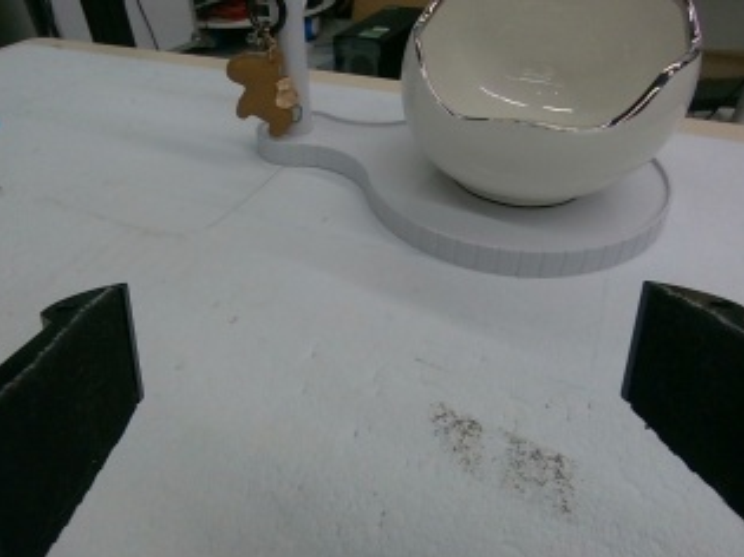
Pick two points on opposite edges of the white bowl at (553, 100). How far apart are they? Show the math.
Real size ≈ 12.5 cm
Opposite edges: (402, 102), (688, 102)
Size in the image = 688 − 402 = 286 px
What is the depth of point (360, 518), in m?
0.164
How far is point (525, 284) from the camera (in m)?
0.243
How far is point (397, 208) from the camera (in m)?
0.272
